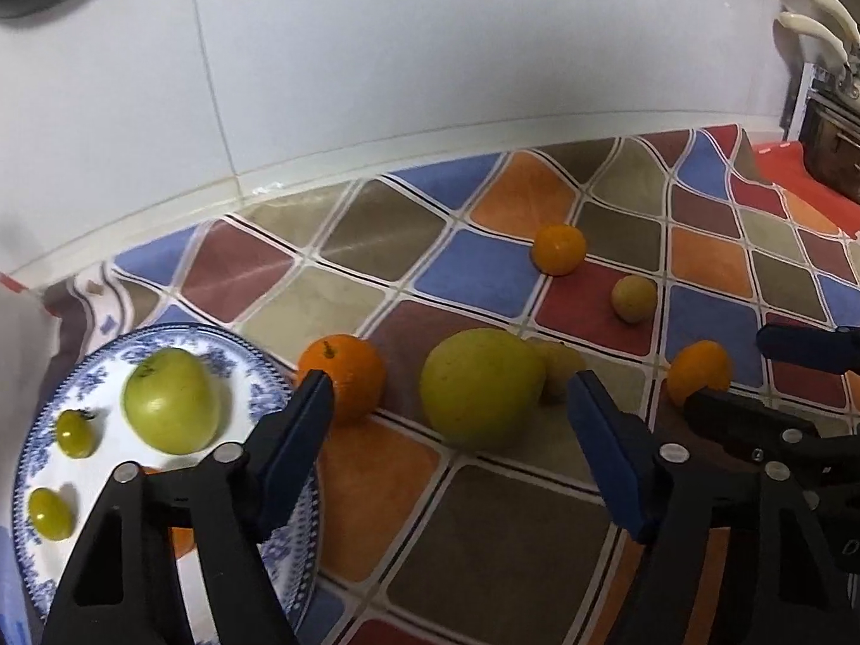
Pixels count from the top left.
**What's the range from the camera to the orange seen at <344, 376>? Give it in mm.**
152 mm or so.

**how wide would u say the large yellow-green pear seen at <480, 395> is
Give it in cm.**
Around 4.5 cm across.

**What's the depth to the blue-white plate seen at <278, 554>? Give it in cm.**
Around 10.8 cm.

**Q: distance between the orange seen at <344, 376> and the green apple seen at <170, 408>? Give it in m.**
Close to 0.080 m.

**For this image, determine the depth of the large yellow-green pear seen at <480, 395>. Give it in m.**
I'd say 0.132 m.

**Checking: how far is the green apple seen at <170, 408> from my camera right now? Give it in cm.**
Somewhere near 12.5 cm.

